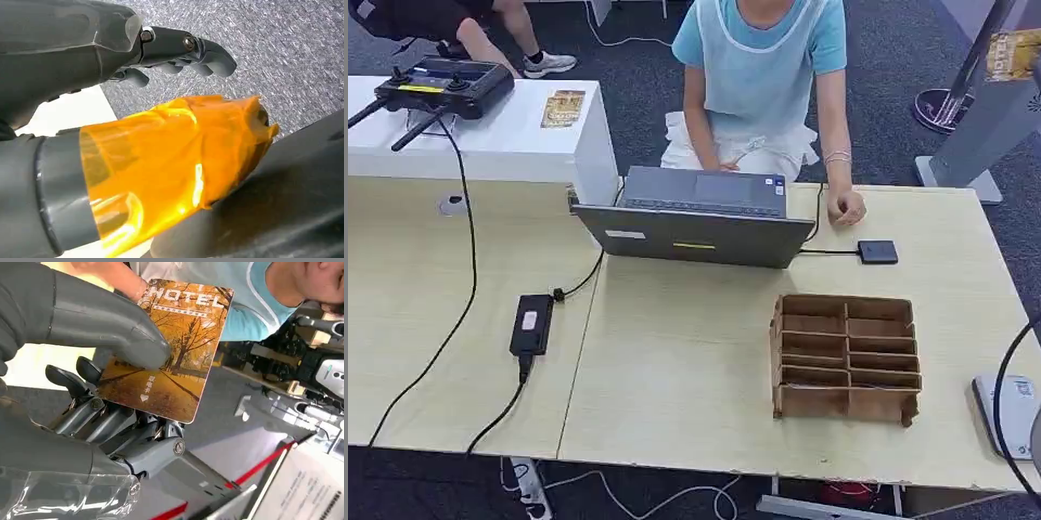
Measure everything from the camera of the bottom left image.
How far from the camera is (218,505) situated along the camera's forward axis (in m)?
1.088

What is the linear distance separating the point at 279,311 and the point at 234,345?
5.660 feet

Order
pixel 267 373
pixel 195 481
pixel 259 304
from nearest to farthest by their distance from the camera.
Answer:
pixel 259 304
pixel 195 481
pixel 267 373

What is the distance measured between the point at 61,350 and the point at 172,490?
997 millimetres

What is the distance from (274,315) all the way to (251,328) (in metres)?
0.075

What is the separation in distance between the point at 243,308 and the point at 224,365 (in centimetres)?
188.0

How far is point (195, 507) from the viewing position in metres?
1.143

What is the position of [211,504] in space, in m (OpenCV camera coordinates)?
(0.183, 0.535, 1.095)

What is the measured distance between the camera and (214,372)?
2.513m

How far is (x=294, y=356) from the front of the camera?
1.882 m

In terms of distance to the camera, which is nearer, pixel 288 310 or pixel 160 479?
pixel 288 310

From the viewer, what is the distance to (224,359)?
98.85 inches

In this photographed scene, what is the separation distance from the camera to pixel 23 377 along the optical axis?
48.0 cm

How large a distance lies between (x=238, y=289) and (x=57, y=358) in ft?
1.827

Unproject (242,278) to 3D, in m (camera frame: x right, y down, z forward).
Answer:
(0.212, -0.341, 0.709)

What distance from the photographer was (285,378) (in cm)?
188.2

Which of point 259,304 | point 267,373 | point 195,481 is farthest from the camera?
point 267,373

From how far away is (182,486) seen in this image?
121.8cm

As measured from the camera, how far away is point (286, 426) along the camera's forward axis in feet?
9.971

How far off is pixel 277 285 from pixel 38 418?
133.4 cm

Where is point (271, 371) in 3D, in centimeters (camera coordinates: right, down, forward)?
(84.0, -16.6, 198.7)

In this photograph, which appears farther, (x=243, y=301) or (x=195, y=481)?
(x=195, y=481)
